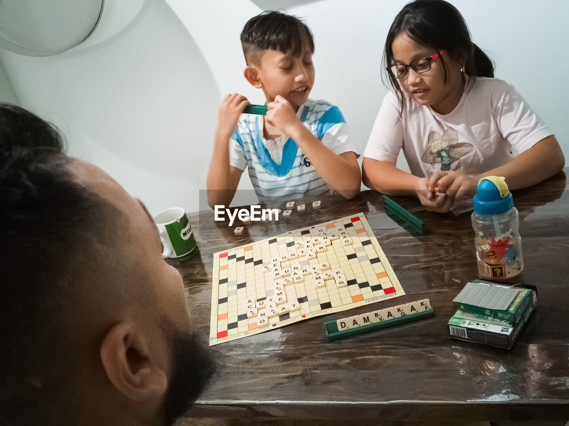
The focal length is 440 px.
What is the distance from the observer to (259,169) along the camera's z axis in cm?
140

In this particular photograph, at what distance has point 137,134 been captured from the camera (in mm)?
1436

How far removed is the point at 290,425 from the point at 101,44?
48.1 inches

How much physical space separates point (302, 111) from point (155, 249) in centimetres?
88

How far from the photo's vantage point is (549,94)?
118 centimetres

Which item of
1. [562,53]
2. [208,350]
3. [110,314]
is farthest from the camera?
[562,53]

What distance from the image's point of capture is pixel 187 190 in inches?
57.9

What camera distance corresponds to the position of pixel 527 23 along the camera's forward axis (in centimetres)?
112

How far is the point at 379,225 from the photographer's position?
101 centimetres

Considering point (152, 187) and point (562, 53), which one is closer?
point (562, 53)

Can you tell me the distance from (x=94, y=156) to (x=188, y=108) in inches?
15.6

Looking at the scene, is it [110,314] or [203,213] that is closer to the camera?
[110,314]

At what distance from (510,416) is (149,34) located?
1307mm

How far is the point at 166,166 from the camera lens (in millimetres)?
1451

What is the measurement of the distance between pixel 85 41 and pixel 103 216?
1187 mm

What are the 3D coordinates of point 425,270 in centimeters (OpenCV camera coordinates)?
(26, 11, 82)

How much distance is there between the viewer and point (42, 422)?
0.37 m

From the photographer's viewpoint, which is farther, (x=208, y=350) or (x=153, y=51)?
(x=153, y=51)

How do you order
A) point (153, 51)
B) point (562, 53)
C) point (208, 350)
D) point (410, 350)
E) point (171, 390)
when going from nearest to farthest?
point (171, 390) < point (410, 350) < point (208, 350) < point (562, 53) < point (153, 51)

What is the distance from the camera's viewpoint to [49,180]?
38cm

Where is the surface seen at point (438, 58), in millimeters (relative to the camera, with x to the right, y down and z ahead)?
(395, -397, 1130)

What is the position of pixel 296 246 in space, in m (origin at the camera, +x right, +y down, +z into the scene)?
(0.03, 0.08, 1.01)

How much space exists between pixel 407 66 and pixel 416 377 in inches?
33.9
